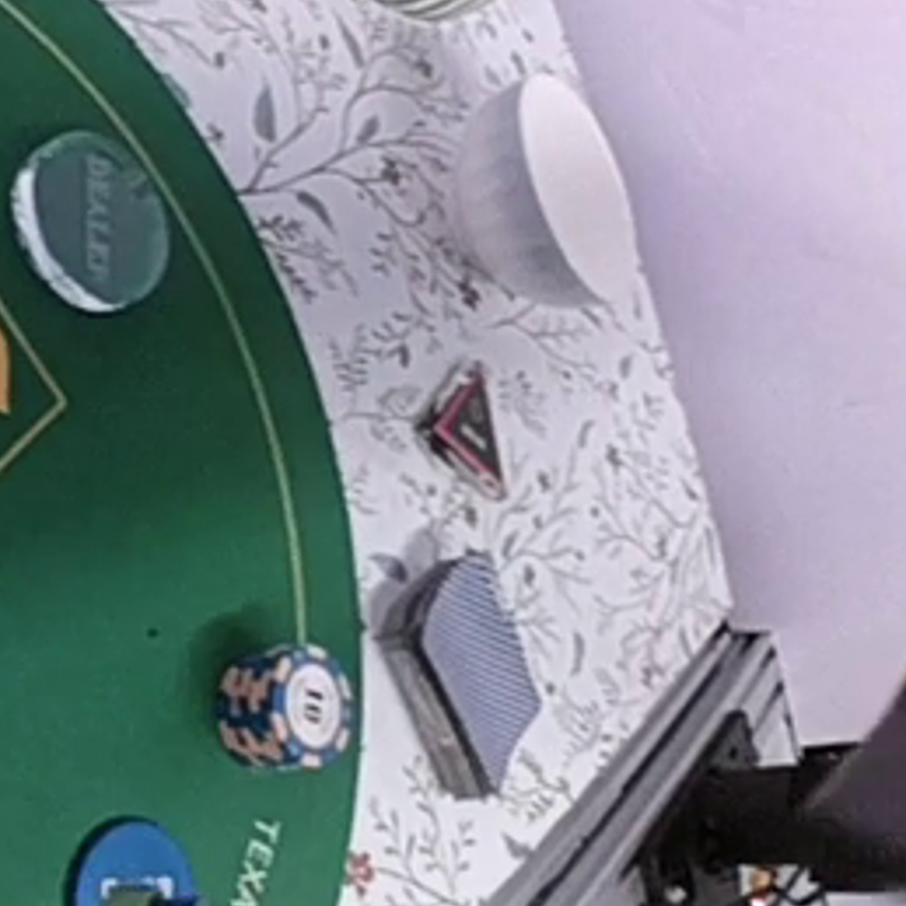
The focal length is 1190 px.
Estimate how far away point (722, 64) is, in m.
0.78
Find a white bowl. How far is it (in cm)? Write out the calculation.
Pixel: (543, 201)
Opposite edges: (518, 84), (562, 304)
Size in the image = √((562 − 518)² + (304 − 84)²) = 224 px
Real size ≈ 10.6 cm
Distance from the camera = focal length × real size / size in the image = 1190 × 10.6 / 224 = 56.3 cm
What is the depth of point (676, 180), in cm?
81.7
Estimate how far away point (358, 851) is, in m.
0.43
